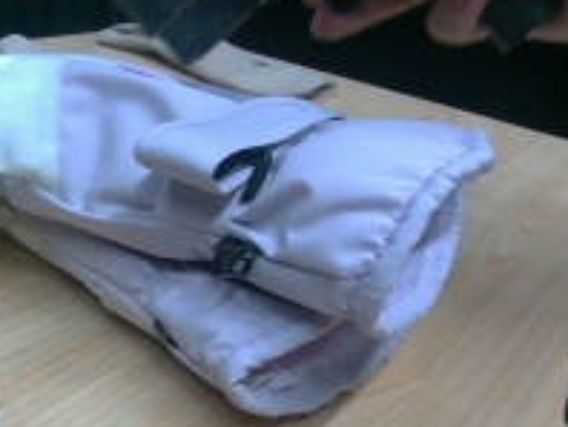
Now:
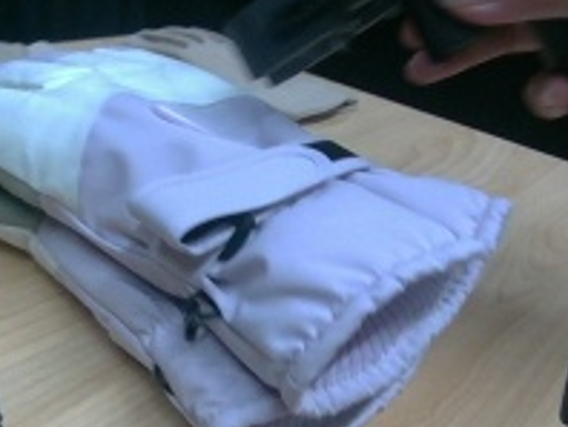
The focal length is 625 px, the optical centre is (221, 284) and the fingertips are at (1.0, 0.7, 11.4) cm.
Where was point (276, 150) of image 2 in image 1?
[259, 101]
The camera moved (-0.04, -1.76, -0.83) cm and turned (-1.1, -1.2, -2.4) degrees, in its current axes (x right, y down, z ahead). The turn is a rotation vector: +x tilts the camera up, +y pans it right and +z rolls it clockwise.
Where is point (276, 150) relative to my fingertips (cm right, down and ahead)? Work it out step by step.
Match in image 1: (259, 101)
Lens distortion: small
Corrected for the turn = (259, 101) rotated by (1.1, 1.2, 2.4) degrees = (280, 90)
Disparity in y = 90 − 150 = -60 px
Pixels from centre = 90 − 284 = -194 px
Depth = (focal length × move down − pixels from centre × move ahead) / disparity = (625 × (-1.76) − (-194) × (-0.83)) / (-60) = (-1100 − 161.02) / (-60) = -1261.02 / (-60) = 21.0 cm
Right of the camera = (x − centre x) × depth / focal length = (276 − 221) × 21.0 / 625 = 1.8 cm
Down from the camera = (y − centre y) × depth / focal length = (150 − 284) × 21.0 / 625 = -4.5 cm
Offset = (right, down, depth) − fingertips = (1.8, -4.5, 21.0) − (1.0, 0.7, 11.4) = (0.8, -5.2, 9.6) cm
If I closed now, would that point be between the fingertips? no
